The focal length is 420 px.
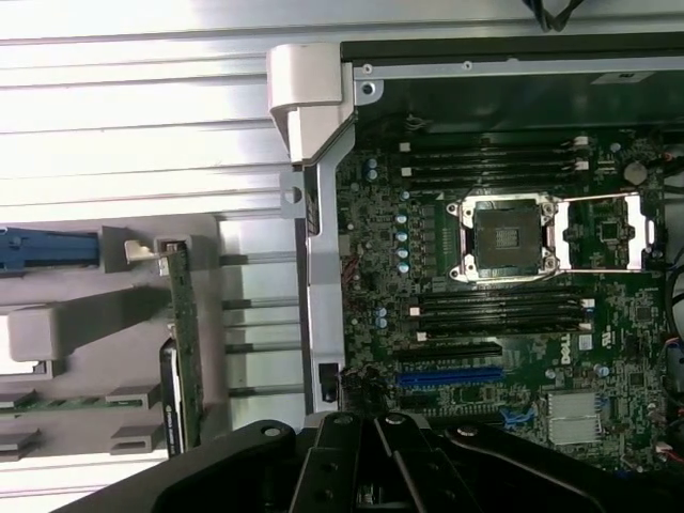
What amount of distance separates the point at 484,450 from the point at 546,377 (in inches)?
12.39

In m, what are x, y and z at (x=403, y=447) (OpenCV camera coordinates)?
(0.014, 0.042, 0.094)

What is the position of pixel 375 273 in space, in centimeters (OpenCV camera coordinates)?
(2.9, 1.0, 35.8)

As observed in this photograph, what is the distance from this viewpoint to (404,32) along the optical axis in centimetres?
36.5

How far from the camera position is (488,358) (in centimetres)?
36.4

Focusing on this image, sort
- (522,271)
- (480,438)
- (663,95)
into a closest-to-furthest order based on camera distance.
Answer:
(480,438) < (663,95) < (522,271)

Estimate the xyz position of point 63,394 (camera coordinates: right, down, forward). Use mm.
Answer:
(-245, 118, 368)

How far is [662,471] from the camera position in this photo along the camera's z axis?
1.218 feet

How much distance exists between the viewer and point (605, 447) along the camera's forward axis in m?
0.37

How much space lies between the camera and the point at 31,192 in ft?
1.21

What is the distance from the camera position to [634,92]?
0.27m

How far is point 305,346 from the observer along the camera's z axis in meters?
0.36

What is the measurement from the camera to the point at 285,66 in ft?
0.67

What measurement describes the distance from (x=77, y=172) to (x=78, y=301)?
16.5cm

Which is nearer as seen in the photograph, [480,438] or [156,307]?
[480,438]

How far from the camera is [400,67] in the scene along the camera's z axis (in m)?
0.21

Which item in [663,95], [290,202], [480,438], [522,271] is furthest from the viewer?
[522,271]

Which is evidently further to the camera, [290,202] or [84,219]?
[84,219]

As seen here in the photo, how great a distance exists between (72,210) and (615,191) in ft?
1.56

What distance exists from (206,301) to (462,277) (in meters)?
0.22

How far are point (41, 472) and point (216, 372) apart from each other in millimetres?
187

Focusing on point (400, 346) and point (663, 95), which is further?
point (400, 346)

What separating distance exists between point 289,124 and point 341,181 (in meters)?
0.14
